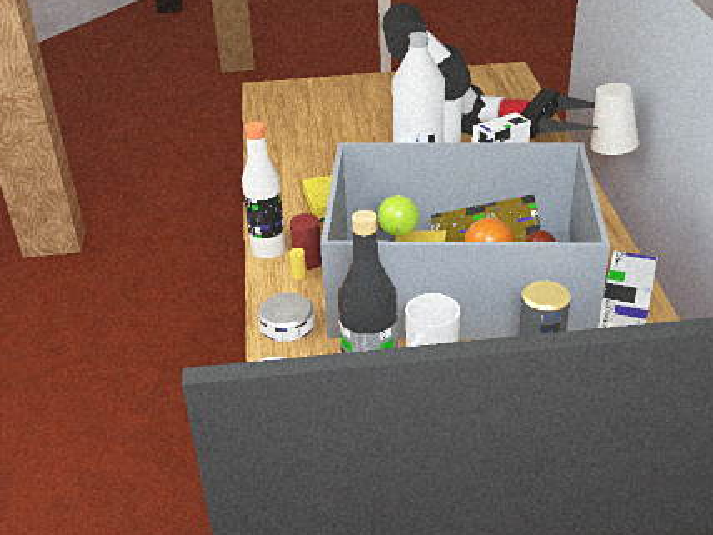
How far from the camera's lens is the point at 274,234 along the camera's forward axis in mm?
1594

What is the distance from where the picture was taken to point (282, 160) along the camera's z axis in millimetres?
1892

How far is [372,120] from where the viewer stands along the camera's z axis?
2.02 meters

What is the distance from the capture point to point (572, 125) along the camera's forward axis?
178.9 centimetres

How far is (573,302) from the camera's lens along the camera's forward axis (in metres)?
1.37

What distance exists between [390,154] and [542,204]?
0.27 m

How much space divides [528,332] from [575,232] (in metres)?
0.31

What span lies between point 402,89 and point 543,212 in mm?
317

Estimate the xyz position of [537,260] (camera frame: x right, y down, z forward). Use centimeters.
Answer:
(25.2, -0.9, 133.1)

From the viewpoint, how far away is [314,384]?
2.506 feet

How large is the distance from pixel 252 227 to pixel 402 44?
41.0 centimetres

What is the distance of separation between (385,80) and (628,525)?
144.9cm

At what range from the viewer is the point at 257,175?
153.2 cm

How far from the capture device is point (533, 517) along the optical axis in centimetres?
88.7

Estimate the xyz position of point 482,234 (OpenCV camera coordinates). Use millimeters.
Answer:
(183, -49, 1393)

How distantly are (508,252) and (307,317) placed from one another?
0.32 meters

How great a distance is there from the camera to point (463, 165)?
1.58 metres

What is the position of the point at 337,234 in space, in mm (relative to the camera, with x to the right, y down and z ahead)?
(-30, -52, 1494)
